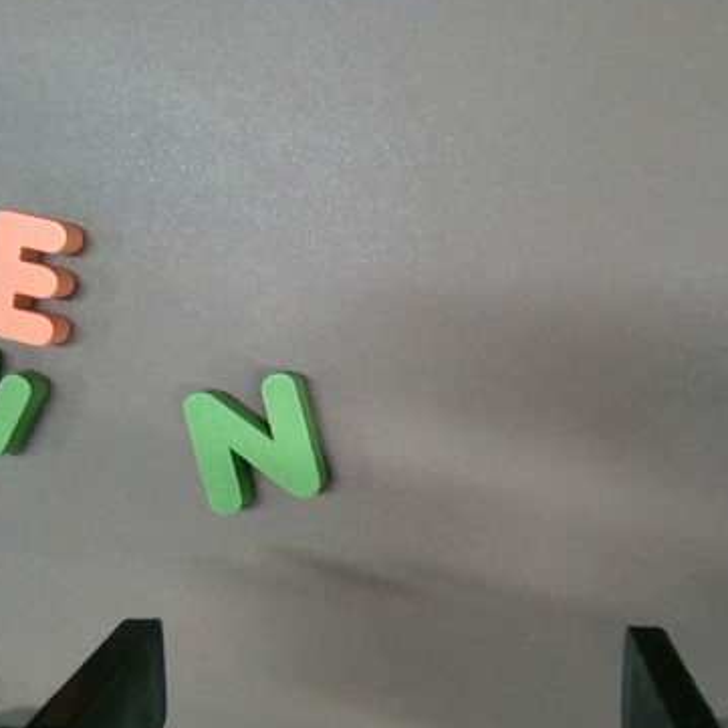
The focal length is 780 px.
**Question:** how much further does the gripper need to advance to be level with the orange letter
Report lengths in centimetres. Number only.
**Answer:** 3.3

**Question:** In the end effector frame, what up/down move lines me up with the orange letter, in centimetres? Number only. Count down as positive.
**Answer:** -8.1

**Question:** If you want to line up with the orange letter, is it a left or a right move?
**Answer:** left

